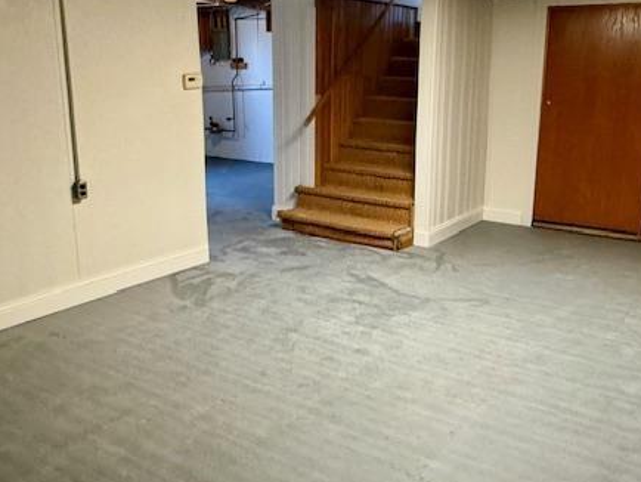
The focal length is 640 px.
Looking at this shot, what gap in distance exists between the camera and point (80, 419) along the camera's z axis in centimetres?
268

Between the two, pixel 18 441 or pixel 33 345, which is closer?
pixel 18 441

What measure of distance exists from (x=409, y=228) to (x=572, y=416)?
2.75 meters

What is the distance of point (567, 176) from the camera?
5.71m

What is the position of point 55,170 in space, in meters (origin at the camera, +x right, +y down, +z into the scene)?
(-1.51, -0.40, 3.73)

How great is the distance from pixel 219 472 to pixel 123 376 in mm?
942

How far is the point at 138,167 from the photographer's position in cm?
420

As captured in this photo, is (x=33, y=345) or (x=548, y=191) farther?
(x=548, y=191)

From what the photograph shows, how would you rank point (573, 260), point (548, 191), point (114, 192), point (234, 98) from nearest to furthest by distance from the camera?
point (114, 192) → point (573, 260) → point (548, 191) → point (234, 98)

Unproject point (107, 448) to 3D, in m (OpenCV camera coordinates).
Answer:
(-0.80, 0.78, 2.47)

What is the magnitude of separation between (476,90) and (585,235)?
64.0 inches

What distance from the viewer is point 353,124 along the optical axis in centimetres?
617

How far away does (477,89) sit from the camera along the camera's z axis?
5.69 m

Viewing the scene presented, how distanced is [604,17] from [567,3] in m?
0.33

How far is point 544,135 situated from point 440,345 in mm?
3168

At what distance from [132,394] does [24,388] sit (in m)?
0.50

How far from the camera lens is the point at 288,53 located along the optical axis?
5734 mm

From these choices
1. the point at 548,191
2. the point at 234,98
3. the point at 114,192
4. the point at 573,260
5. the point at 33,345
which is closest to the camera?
the point at 33,345

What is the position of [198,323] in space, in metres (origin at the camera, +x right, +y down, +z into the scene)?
(-0.68, 0.46, 3.67)

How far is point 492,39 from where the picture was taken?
5.82 meters

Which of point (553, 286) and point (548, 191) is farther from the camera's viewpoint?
point (548, 191)

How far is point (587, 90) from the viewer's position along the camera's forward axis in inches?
216

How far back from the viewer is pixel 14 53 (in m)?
3.46
